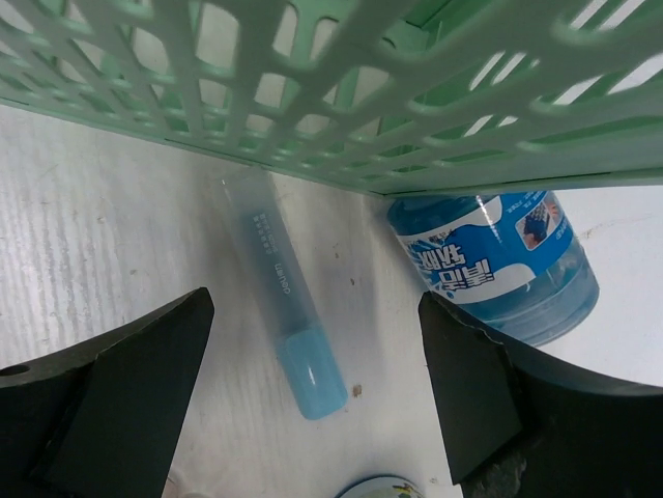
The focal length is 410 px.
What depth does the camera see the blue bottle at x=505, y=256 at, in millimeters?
146 millimeters.
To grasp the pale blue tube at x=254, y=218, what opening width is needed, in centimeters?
2.3 centimeters.
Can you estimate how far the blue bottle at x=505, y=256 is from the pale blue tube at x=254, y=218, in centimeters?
10.0 centimeters.
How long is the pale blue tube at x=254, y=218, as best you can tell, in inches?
4.5 inches.
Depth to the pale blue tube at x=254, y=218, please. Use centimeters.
17.1 centimeters.
